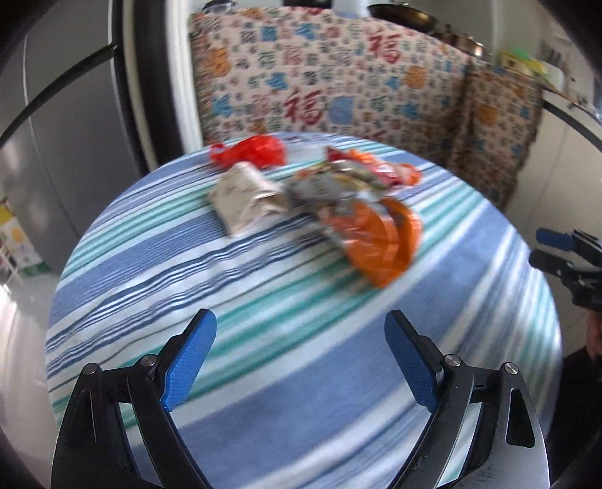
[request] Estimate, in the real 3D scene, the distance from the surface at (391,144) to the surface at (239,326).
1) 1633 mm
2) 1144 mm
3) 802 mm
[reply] 3
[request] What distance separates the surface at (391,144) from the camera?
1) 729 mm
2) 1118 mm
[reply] 1
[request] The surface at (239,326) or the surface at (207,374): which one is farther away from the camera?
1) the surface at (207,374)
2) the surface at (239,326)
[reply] 2
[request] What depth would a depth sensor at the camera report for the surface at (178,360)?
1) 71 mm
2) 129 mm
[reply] 1
